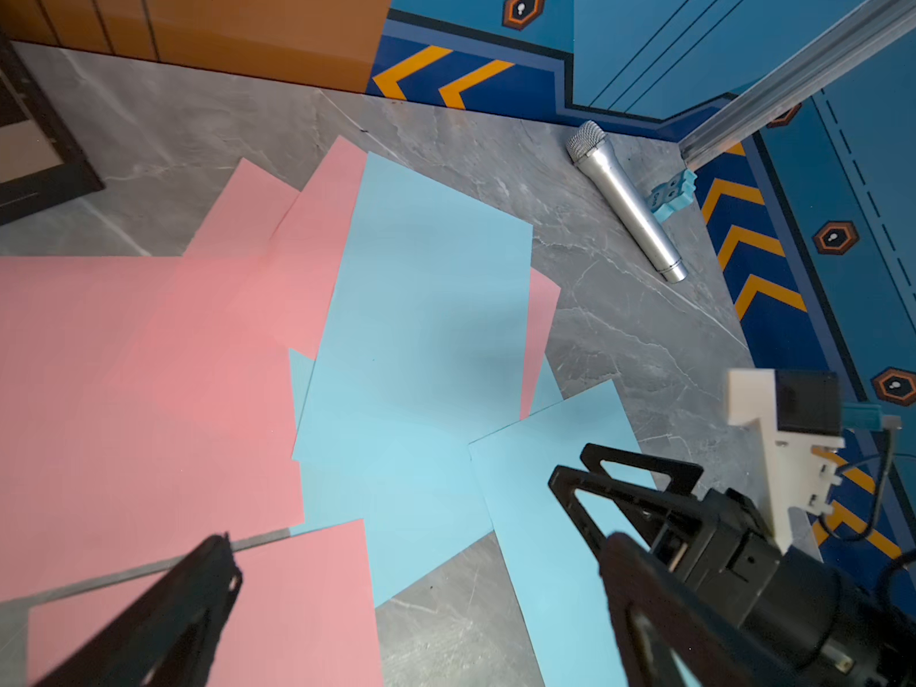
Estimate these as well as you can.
**Question:** With fingers that open to 90mm, is the light blue paper seen at <418, 369> narrow enough for the gripper to close around it?
A: No
B: Yes
**Answer:** A

**Question:** Measured from the pink paper seen at <300, 635>, is the light blue paper seen at <418, 369> up or down in the camera frame?
A: up
B: down
**Answer:** A

**Question:** If the camera stays put, does the pink paper seen at <300, 635> need to go right or left to end up horizontally centred?
A: right
B: left
**Answer:** A

